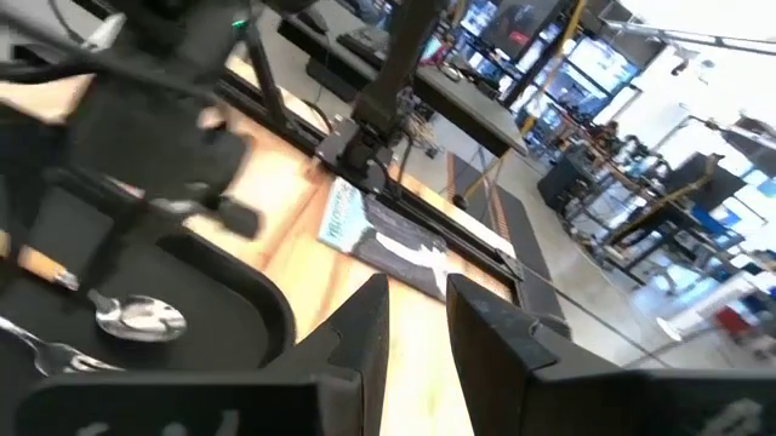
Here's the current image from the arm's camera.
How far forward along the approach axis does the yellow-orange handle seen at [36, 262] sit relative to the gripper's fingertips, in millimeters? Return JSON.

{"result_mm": 169}

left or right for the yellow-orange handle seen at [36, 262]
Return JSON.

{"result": "left"}

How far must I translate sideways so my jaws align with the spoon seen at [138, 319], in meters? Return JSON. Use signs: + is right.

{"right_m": -0.198}

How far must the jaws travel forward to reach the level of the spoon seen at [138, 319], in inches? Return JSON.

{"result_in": 6.0}

